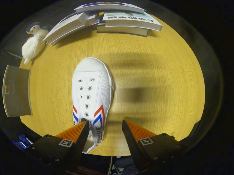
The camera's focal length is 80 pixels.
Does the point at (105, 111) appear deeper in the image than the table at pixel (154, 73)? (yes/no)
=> No
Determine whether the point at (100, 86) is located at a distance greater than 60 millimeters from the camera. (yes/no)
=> Yes
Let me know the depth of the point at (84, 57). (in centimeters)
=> Approximately 20.6 centimeters.
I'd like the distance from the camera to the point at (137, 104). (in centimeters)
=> About 18.4 centimeters.
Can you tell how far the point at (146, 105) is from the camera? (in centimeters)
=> Roughly 18.2 centimeters from the viewpoint.
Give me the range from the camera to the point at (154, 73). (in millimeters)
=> Depth: 188 millimeters.
